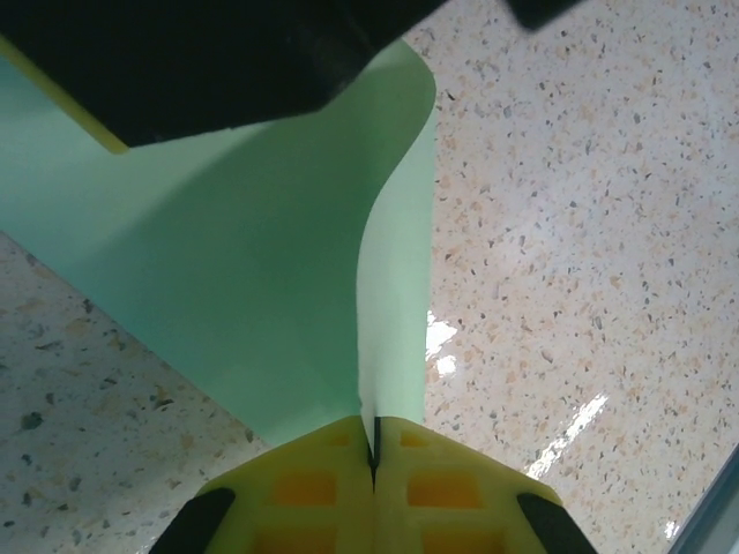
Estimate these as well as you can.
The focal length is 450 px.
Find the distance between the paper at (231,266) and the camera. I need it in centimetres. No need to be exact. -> 11 centimetres
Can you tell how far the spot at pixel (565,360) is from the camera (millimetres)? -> 154 millimetres
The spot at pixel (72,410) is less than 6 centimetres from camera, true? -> no
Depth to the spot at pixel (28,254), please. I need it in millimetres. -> 90 millimetres
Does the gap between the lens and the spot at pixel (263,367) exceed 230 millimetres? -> no
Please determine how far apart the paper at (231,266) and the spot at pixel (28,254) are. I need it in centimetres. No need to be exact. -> 4 centimetres
